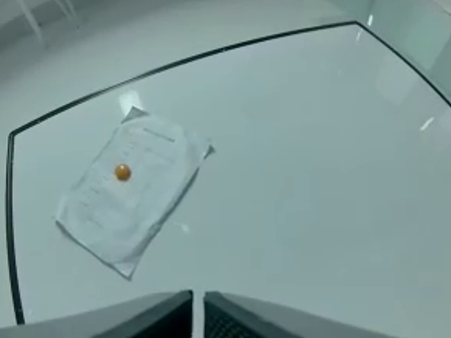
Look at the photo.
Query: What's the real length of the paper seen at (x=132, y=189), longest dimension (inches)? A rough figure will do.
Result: 12 in
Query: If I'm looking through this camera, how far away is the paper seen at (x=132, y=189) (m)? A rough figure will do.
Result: 0.42 m
